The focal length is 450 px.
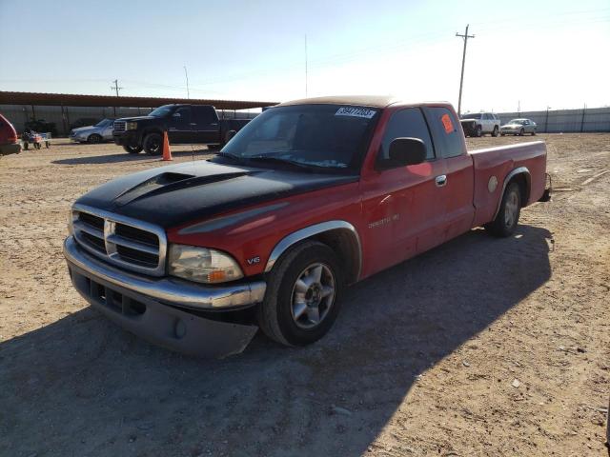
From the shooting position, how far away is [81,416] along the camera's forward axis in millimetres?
2471

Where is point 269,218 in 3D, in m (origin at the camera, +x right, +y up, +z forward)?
(-0.22, 0.06, 2.72)

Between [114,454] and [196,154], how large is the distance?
16.3m

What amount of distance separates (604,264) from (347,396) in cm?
371

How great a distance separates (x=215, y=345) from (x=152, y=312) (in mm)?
414

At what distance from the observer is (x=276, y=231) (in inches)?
107

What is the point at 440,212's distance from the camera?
13.9ft

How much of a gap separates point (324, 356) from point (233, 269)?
971 millimetres

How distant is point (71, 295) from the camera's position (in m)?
3.99

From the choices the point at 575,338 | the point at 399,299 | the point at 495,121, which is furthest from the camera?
the point at 495,121

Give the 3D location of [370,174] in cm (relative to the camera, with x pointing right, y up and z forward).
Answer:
(50, 41, 344)

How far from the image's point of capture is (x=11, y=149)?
12.4 meters

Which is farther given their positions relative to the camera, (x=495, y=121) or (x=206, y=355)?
(x=495, y=121)

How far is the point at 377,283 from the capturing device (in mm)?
4383

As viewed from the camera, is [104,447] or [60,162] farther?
[60,162]

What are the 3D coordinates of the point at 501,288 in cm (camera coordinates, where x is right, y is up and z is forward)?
(185, -57, 420)

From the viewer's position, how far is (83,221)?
128 inches

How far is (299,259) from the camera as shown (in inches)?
114

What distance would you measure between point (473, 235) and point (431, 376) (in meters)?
3.53

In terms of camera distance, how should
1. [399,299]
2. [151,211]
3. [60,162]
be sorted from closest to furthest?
1. [151,211]
2. [399,299]
3. [60,162]

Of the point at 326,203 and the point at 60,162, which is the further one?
the point at 60,162

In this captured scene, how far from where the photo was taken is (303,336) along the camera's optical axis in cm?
306

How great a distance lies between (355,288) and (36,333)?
2.65 m
